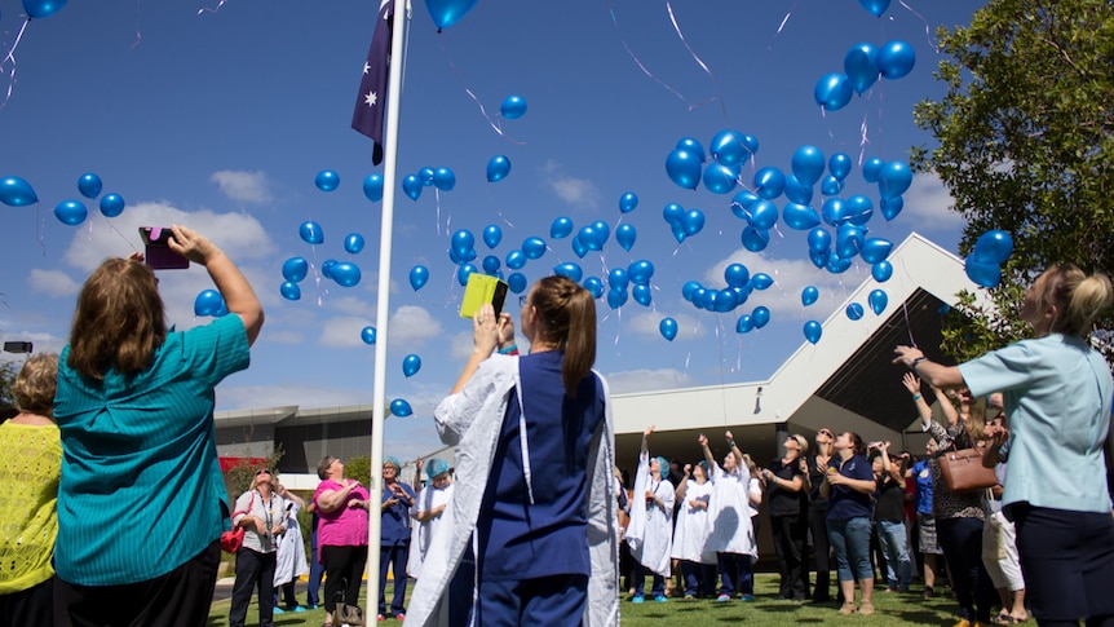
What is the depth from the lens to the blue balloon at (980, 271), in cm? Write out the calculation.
Opposite edges: (964, 266), (1000, 278)
Real size across the line of sight ≈ 37.6 cm
Size in pixels = √((1000 - 964)² + (278 - 266)²) = 38 px
Focal length ≈ 890 px
Distance = focal length · real size / size in pixels = 890 · 37.6 / 38 = 880.6 cm
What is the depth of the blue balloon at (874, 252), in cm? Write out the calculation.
Opposite edges: (860, 250), (891, 250)
Real size across the line of sight ≈ 35.7 cm
Size in pixels = 891 - 860 = 31 px
Distance = focal length · real size / size in pixels = 890 · 35.7 / 31 = 1024.9 cm
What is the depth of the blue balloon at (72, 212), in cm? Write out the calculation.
Opposite edges: (53, 212), (88, 212)
Real size across the line of sight ≈ 36.3 cm
Size in pixels = 88 - 53 = 35 px
Distance = focal length · real size / size in pixels = 890 · 36.3 / 35 = 923.1 cm
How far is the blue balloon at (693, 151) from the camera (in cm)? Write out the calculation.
Opposite edges: (677, 142), (707, 158)
Real size across the line of sight ≈ 37.1 cm
Size in pixels = √((707 - 677)² + (158 - 142)²) = 34 px
Distance = focal length · real size / size in pixels = 890 · 37.1 / 34 = 971.1 cm
